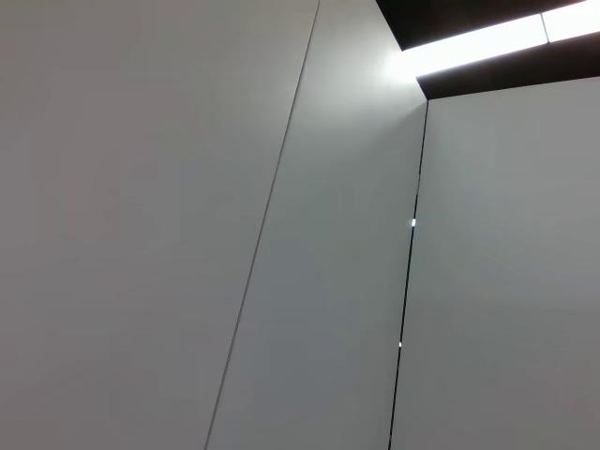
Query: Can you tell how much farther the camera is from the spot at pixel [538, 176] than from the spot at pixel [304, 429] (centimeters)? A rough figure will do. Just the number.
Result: 33
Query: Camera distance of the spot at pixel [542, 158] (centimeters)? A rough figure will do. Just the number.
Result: 100
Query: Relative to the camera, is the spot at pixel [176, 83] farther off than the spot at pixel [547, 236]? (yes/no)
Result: No
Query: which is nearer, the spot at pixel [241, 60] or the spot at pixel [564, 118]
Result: spot at pixel [241, 60]
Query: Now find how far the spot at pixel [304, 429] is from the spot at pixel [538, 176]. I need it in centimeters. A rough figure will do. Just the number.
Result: 61
